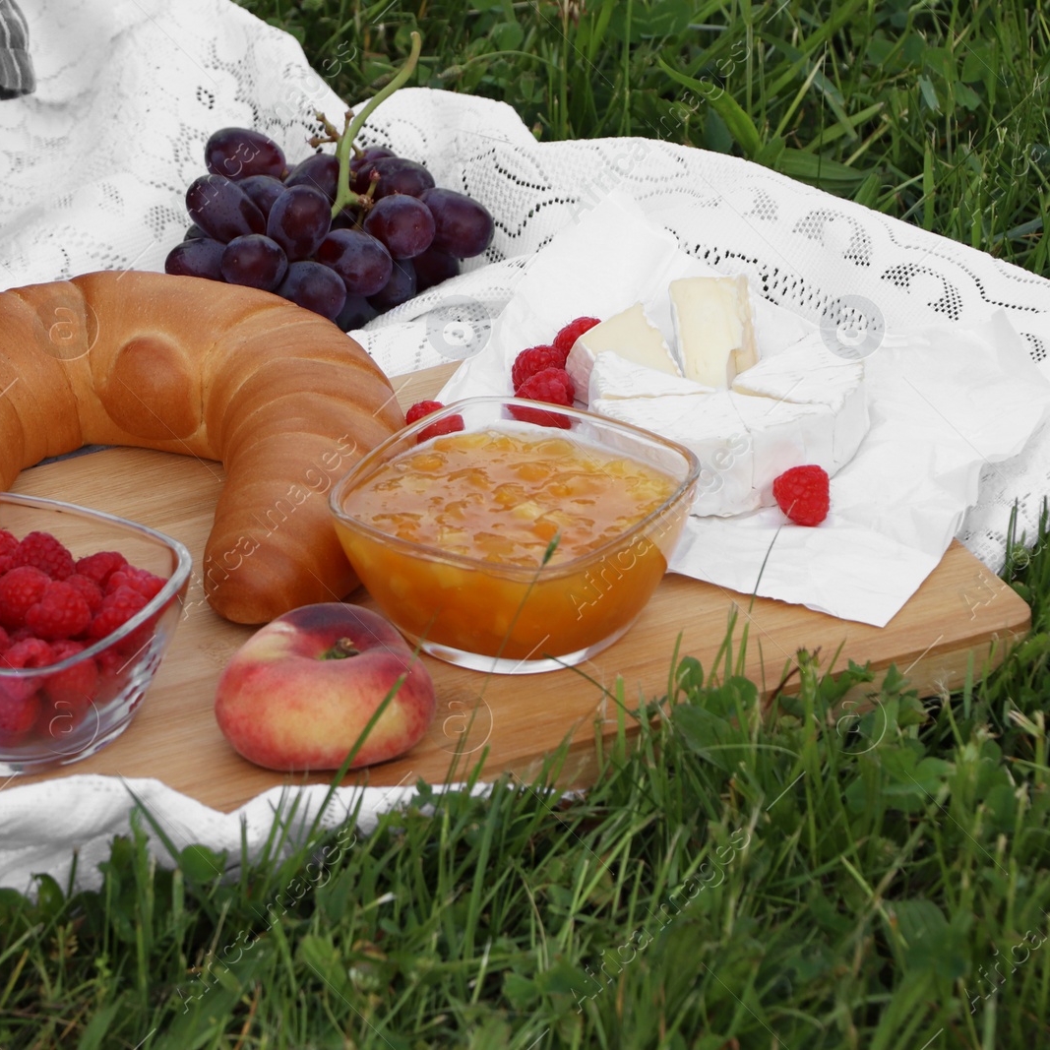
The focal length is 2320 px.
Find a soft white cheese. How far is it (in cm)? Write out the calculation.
Location: (732, 441)
Endpoints: (590, 409), (830, 457)
Span in the image = sqrt((830 - 590)^2 + (457 - 409)^2) = 245 px
Real span ≈ 8.2 cm
Distance = focal length * real span / span in the image = 2320 * 8.2 / 245 = 77.6 cm
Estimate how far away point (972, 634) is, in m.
0.726
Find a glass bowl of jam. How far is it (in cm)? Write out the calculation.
Location: (515, 529)
Endpoints: (341, 542), (685, 517)
Span in the image = sqrt((685 - 341)^2 + (542 - 517)^2) = 345 px
Real span ≈ 10.7 cm
Distance = focal length * real span / span in the image = 2320 * 10.7 / 345 = 72.0 cm
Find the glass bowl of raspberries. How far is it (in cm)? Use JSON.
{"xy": [5, 629], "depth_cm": 68.4}
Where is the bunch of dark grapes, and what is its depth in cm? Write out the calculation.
Location: (320, 241)
Endpoints: (188, 210), (487, 244)
Span in the image = sqrt((487 - 188)^2 + (244 - 210)^2) = 301 px
Real span ≈ 12.0 cm
Distance = focal length * real span / span in the image = 2320 * 12.0 / 301 = 92.5 cm
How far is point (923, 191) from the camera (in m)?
0.992
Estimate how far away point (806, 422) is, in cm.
77.3
